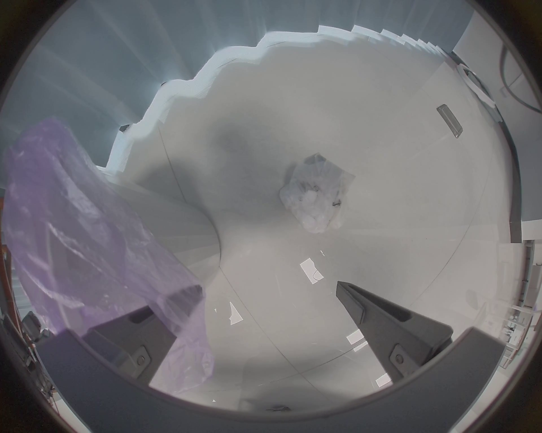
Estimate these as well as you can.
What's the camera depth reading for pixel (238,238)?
approximately 10.2 inches

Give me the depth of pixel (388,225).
approximately 9.2 inches

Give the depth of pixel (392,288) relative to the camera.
approximately 8.6 inches

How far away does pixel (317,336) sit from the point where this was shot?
approximately 9.0 inches

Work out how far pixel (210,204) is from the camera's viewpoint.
approximately 10.7 inches

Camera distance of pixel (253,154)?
approximately 10.7 inches

